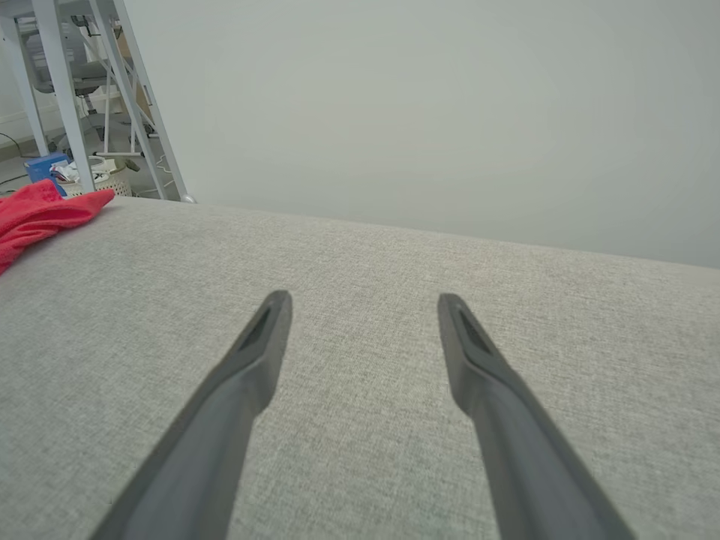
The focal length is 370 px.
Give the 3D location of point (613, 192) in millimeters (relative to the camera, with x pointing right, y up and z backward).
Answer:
(286, 88, -418)

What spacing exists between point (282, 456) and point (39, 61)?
270.2 cm

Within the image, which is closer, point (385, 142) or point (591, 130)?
point (591, 130)

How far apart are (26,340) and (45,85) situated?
2591mm

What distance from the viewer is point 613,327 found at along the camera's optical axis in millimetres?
194

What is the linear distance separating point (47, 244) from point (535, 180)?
0.52m

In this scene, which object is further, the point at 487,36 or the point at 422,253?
the point at 487,36

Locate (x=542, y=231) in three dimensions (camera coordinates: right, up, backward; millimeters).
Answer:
(233, 49, -474)

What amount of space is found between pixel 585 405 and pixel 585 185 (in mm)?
355

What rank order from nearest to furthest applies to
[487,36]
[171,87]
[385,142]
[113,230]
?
[113,230] < [487,36] < [385,142] < [171,87]

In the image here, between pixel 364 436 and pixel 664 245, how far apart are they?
1.482ft

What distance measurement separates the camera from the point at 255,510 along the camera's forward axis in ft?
0.41

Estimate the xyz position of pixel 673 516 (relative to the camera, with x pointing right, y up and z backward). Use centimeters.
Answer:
(10.1, -7.9, -11.6)

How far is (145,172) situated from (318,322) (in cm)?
185.3

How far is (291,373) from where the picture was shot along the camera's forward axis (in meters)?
0.18

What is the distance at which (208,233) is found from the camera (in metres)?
0.32

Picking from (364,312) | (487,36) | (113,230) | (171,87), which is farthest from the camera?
(171,87)

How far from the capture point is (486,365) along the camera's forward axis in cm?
8.1

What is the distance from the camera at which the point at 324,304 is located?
220 millimetres

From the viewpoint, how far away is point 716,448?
134 millimetres

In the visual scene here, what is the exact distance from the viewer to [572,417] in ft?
0.49

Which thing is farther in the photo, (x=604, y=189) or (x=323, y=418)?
(x=604, y=189)

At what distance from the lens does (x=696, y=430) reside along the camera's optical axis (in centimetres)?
14.1
